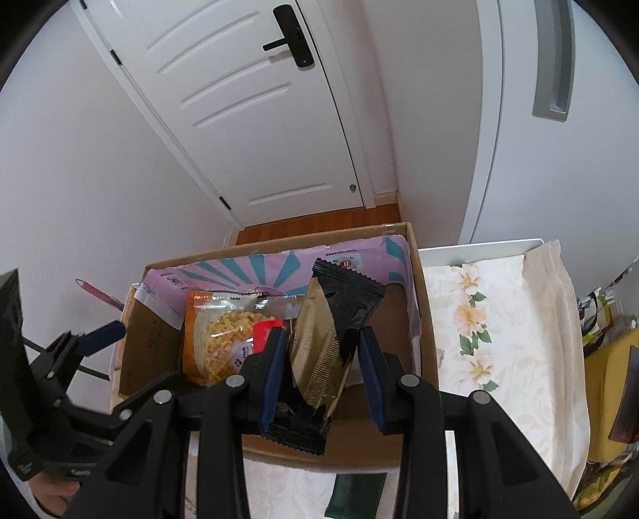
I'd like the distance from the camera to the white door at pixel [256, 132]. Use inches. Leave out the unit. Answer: 36.2
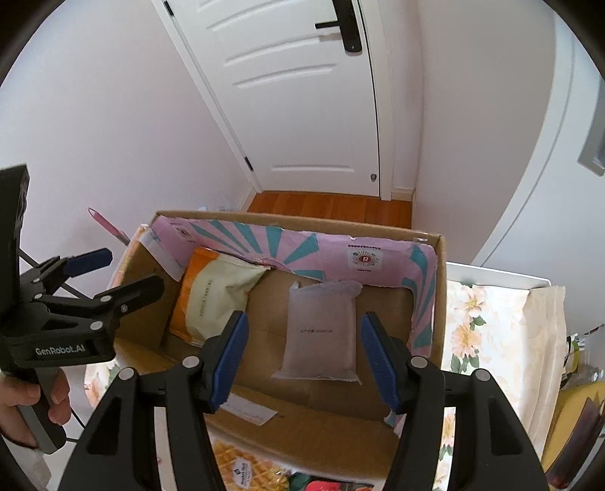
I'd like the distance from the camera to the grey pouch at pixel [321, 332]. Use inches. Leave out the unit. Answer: 7.8
